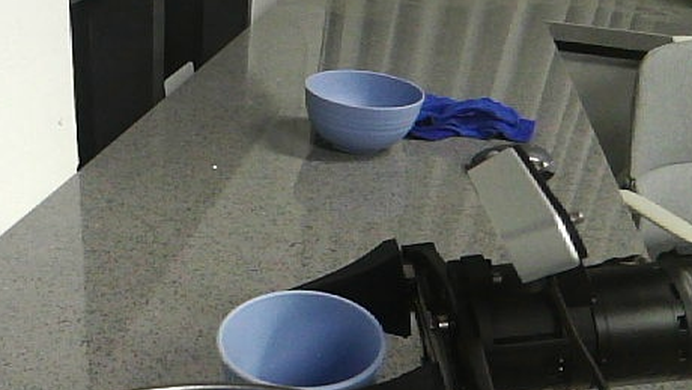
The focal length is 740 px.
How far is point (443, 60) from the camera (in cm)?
131.1
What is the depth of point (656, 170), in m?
1.40
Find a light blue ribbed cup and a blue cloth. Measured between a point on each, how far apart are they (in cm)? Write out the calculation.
Light blue ribbed cup: at (294, 338), depth ≈ 41.1 cm
Blue cloth: at (444, 118), depth ≈ 97.8 cm
Difference in the image plane ≈ 31.7 cm
Depth difference = 97.8 - 41.1 = 56.7 cm
Distance = sqrt(difference in the image plane^2 + depth difference^2) = sqrt(31.7^2 + 56.7^2) = 65.0 cm
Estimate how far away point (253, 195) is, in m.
0.78
